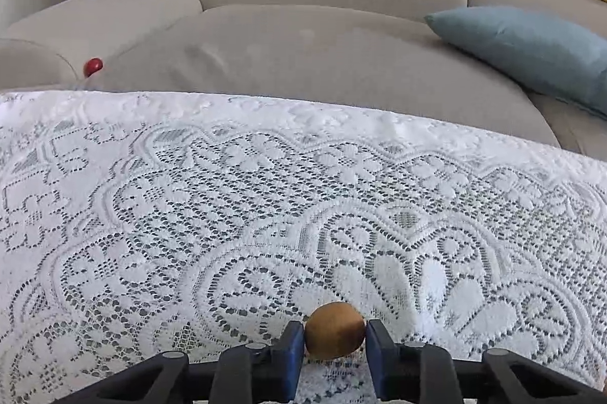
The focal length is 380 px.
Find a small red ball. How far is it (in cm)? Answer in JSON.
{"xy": [93, 65], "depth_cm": 47.6}
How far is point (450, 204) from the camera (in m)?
0.272
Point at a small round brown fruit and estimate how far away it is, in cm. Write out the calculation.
Position in the image: (335, 330)
Opposite edges: (333, 302), (338, 357)
Apparent size = sqrt((338 - 333)^2 + (357 - 302)^2) = 55 px
Physical size ≈ 2.4 cm
Distance from the camera = focal length * physical size / apparent size = 380 * 2.4 / 55 = 16.6 cm
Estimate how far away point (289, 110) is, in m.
0.358
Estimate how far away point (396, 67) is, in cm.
48.7
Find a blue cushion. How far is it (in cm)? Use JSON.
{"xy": [551, 57], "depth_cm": 50.3}
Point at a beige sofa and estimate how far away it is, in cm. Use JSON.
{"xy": [311, 52], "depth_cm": 49.2}
